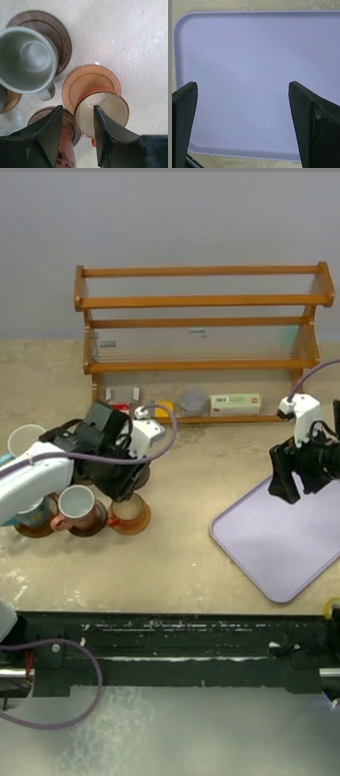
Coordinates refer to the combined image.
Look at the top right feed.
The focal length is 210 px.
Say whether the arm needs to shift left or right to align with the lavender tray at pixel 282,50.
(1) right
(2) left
(1)
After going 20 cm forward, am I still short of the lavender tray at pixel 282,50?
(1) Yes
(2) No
(2)
